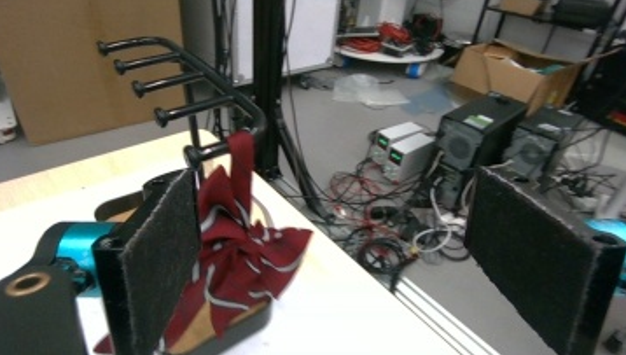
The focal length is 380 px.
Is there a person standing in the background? No, there is no person in view.
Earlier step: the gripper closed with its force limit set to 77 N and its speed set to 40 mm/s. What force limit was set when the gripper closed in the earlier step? The gripper's force limit was set to 77 N.
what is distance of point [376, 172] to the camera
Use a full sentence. The depth of point [376, 172] is 171 centimeters.
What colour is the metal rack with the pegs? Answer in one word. Black
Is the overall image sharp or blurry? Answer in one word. Blurry
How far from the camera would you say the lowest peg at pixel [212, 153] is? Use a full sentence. The distance from the camera to the lowest peg at pixel [212, 153] is 19 centimeters.
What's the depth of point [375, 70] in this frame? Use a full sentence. The depth of point [375, 70] is 282 centimeters.
